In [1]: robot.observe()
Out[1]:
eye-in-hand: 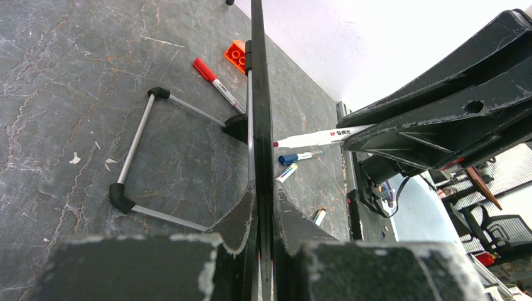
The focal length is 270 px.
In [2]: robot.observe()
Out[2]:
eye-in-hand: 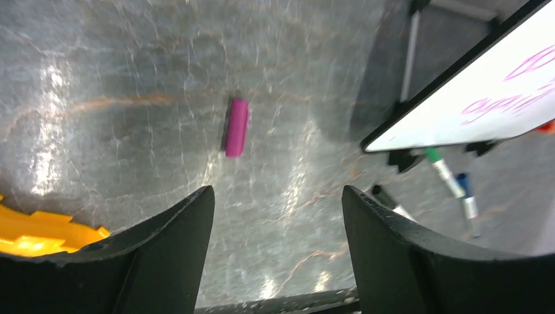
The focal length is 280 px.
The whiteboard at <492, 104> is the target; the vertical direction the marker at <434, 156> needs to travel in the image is up.
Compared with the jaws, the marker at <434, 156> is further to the right in the image.
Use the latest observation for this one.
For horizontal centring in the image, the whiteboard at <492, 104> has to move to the left.
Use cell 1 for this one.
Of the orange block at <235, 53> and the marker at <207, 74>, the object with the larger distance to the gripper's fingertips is the orange block.
